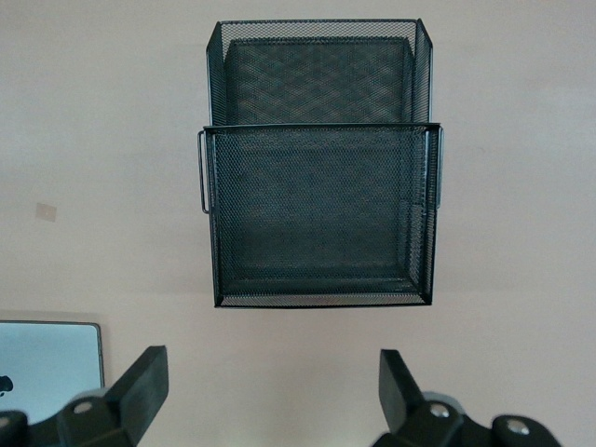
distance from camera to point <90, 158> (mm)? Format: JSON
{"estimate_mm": 529}
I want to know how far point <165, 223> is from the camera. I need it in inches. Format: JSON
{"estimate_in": 21.5}
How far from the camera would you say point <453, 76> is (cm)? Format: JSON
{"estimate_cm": 50.8}
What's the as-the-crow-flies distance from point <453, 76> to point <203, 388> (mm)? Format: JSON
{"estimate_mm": 615}
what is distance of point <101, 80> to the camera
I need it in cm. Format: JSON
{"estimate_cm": 51.1}
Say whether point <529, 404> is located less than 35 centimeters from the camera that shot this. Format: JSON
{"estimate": false}
